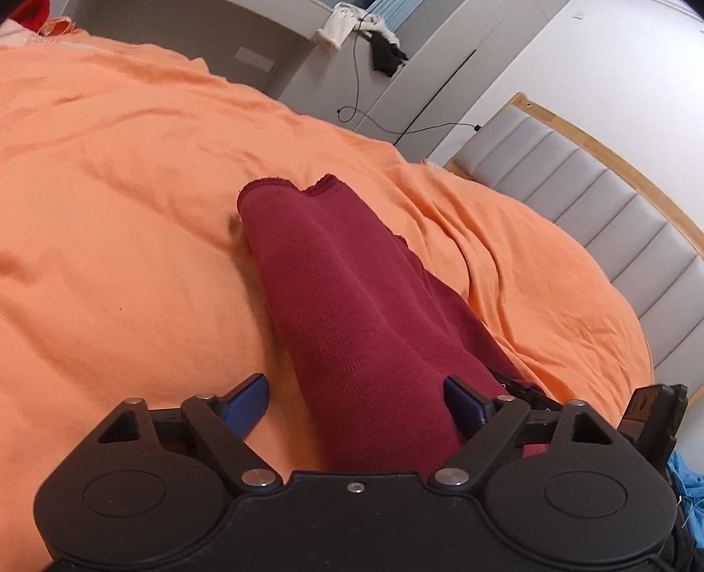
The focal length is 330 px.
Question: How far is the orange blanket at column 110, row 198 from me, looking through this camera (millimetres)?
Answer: 146 mm.

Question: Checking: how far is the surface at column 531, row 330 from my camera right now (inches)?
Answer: 18.7 in or so.

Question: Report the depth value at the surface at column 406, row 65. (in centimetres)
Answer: 145.7 cm or so.

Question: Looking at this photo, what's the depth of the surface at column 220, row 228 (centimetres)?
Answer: The surface at column 220, row 228 sits about 19.7 cm away.

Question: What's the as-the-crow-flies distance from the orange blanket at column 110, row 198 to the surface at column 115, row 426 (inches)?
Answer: I get 5.7 in.

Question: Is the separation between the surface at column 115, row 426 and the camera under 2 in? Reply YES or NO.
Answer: NO

